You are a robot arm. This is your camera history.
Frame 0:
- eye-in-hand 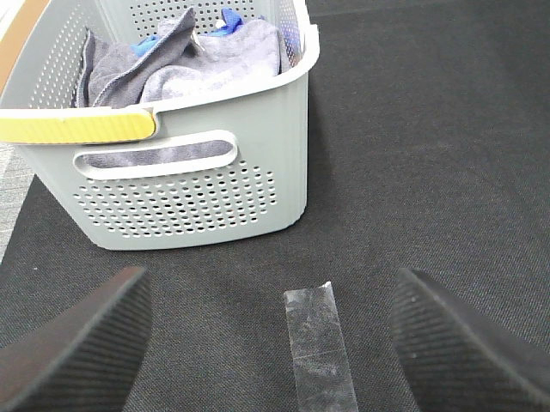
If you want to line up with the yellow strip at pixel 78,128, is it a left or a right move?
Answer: The answer is left.
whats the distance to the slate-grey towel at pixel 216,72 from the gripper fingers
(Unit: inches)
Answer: Estimated at 15.5 inches.
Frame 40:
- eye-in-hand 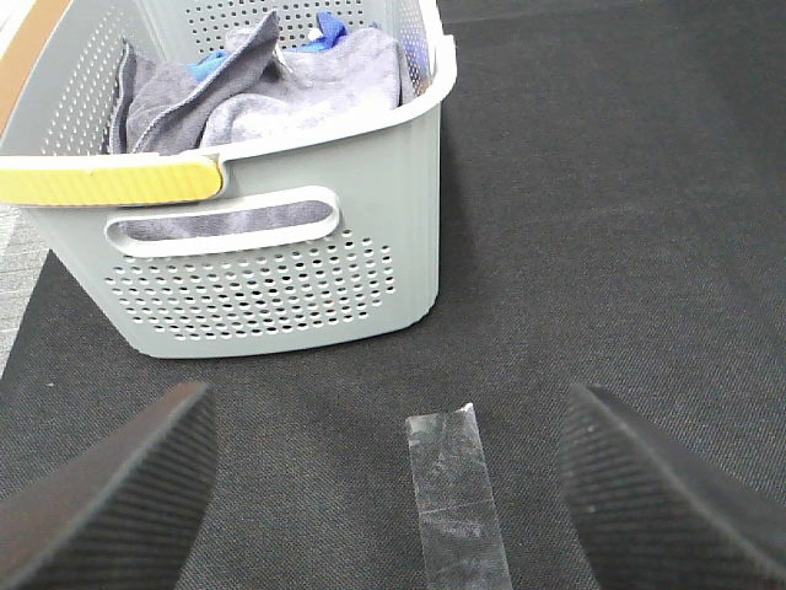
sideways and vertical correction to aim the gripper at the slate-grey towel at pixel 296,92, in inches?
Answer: Shift 2.8 inches left and 1.2 inches up.
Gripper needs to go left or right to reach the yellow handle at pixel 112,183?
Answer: Should be left.
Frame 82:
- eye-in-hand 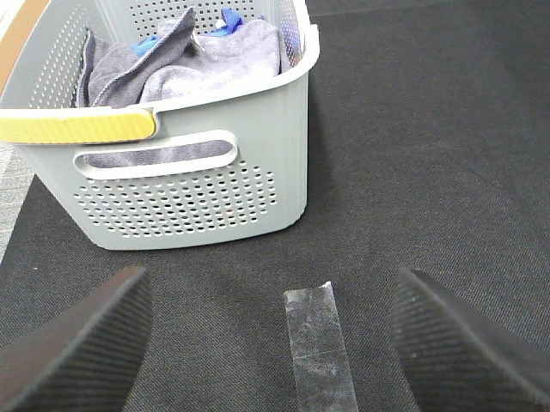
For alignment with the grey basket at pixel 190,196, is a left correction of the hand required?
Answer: Yes
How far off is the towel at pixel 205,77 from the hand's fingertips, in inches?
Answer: Distance is 14.7 inches.
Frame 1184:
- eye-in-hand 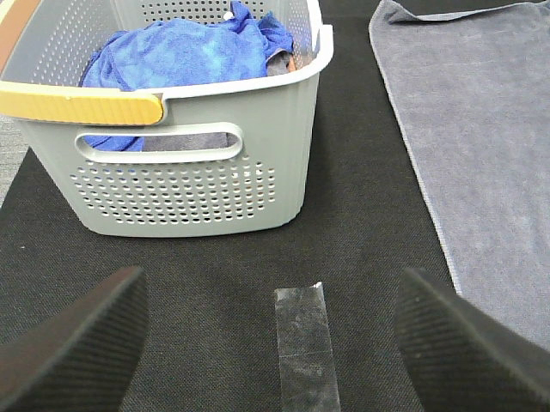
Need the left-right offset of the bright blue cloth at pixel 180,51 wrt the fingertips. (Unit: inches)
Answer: It comes to 3.9 inches left.
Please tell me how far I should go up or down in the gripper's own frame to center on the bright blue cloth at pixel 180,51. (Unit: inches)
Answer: 1.8 inches up.
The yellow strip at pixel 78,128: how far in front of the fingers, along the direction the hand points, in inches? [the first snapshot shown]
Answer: 7.1 inches along the approach axis.
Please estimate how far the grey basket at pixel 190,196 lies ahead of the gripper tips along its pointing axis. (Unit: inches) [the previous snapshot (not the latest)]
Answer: Around 9.4 inches forward.
